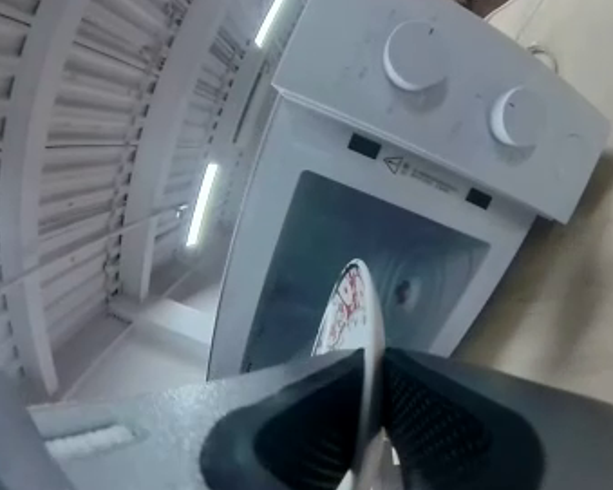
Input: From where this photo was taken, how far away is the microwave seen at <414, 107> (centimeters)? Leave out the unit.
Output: 13.7
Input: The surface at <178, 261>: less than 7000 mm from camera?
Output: yes
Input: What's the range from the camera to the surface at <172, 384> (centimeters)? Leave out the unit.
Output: 277.8
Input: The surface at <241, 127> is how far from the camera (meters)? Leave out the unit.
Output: 4.491
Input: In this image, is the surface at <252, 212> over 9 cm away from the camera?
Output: yes
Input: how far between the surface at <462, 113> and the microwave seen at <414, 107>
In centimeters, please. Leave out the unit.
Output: 3.0
